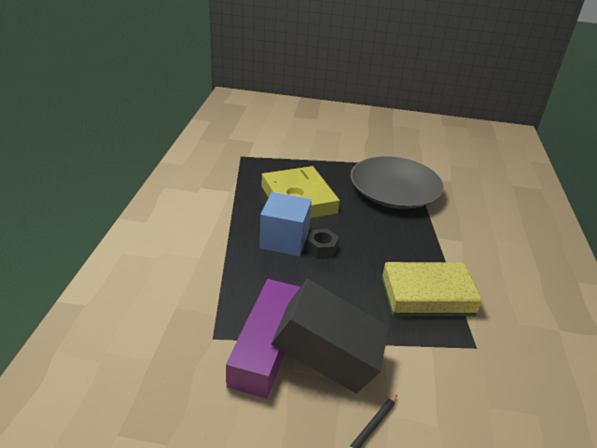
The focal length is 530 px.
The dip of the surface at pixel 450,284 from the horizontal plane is 0°.
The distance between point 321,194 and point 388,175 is 15.2 centimeters.
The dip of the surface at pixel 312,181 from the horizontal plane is 1°.
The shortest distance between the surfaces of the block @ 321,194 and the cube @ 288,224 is 1.0 centimeters.
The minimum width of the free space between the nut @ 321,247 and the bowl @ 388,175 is 10.0 centimeters.
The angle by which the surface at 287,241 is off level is 90°.
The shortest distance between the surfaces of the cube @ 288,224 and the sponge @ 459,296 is 11.2 centimeters.
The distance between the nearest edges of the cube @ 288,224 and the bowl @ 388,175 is 10.5 centimeters.
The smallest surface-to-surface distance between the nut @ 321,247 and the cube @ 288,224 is 0.5 centimeters.
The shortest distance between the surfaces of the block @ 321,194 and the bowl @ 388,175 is 3.8 centimeters.
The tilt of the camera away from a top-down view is 54°.
